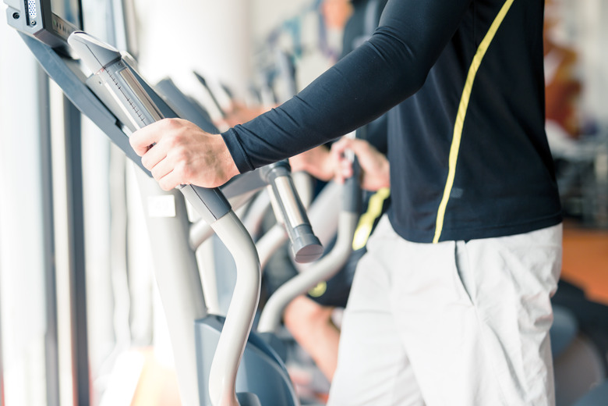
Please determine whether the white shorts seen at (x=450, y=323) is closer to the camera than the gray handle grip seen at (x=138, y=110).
No
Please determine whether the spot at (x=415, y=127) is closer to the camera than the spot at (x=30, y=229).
Yes
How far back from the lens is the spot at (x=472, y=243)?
41.4 inches
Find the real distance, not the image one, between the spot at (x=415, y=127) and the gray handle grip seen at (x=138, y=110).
15.3 inches
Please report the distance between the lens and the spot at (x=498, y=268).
41.1 inches
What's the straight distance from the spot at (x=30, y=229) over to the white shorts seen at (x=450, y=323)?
32.4 inches
